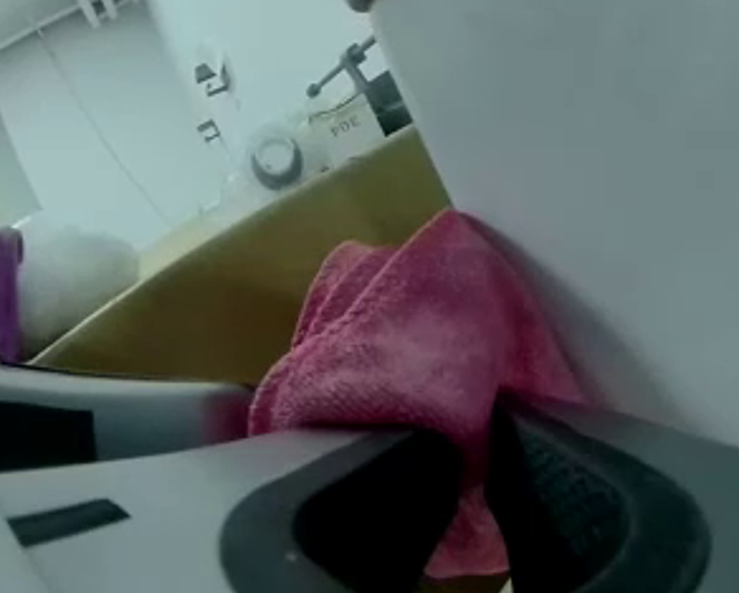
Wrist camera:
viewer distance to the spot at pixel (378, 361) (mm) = 101
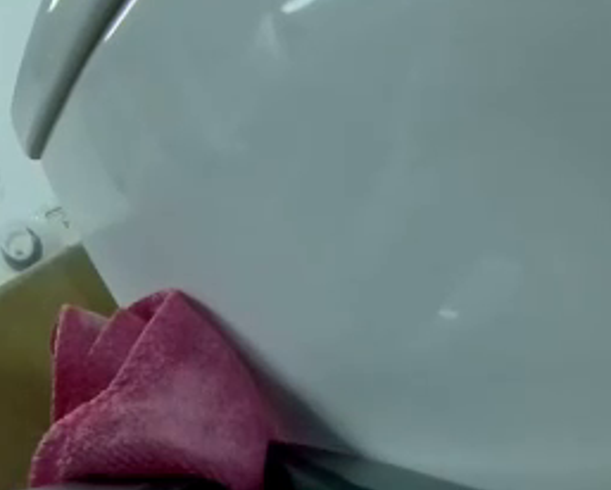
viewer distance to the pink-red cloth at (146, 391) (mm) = 89
